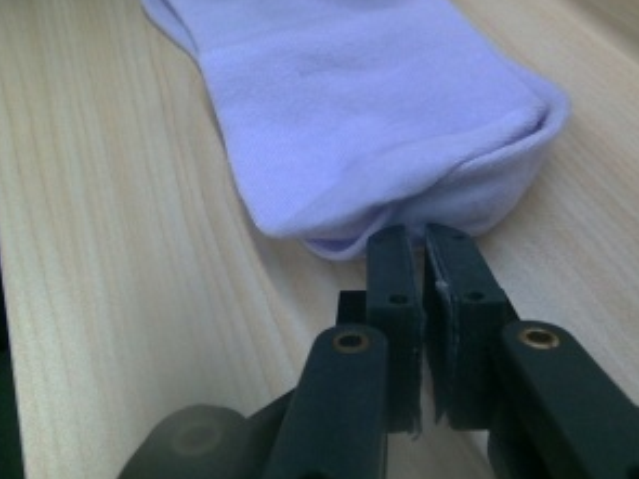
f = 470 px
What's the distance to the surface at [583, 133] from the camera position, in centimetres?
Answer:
12.5
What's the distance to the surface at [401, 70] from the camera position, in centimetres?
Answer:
13.3
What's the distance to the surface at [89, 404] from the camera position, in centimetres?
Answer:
11.5
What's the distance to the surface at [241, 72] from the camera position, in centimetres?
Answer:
14.8
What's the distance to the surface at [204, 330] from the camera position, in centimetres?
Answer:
11.8
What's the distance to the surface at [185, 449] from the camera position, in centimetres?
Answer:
5.6
